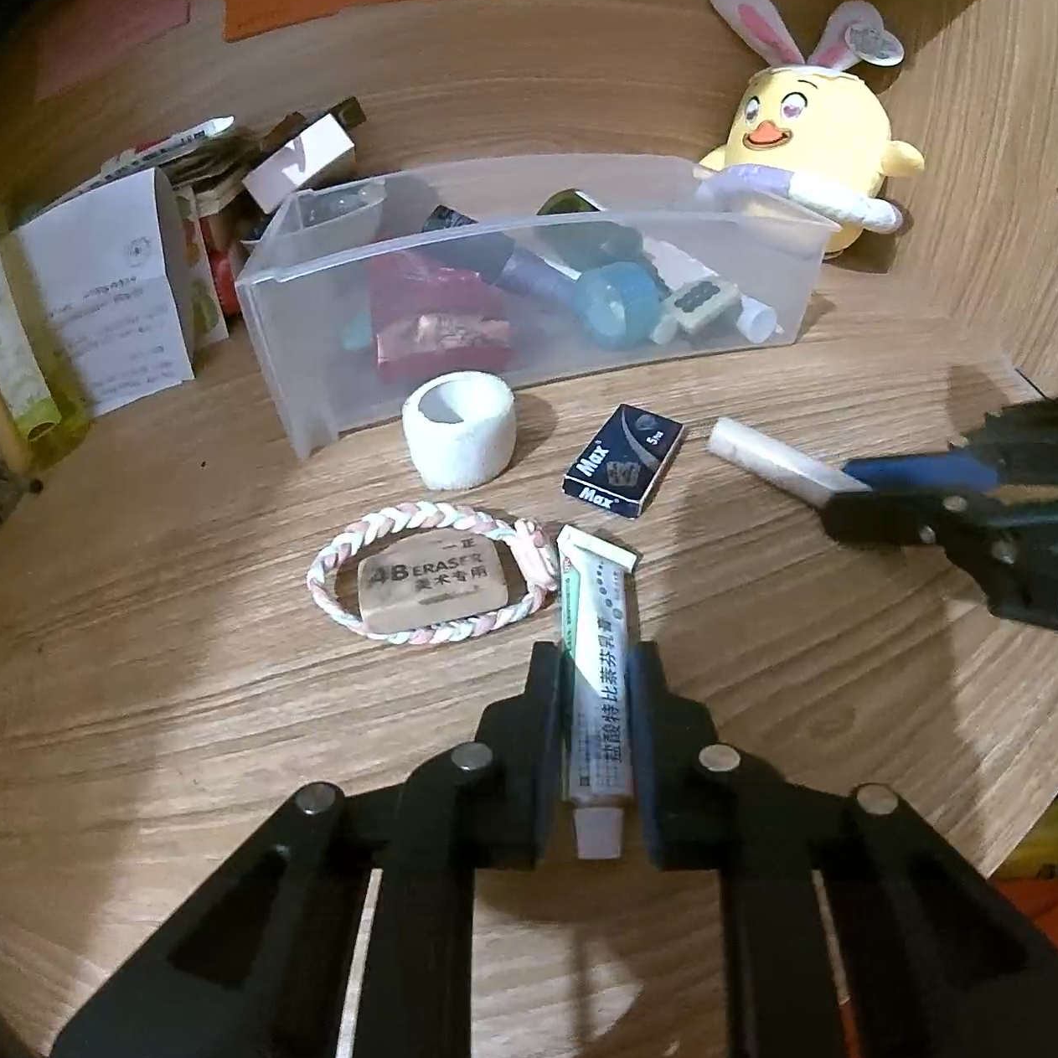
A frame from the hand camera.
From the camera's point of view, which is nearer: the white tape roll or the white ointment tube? white ointment tube
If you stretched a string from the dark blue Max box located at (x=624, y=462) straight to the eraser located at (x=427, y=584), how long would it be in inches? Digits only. 3.2
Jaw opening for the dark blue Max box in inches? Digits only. 1.2
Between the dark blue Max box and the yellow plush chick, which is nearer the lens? dark blue Max box
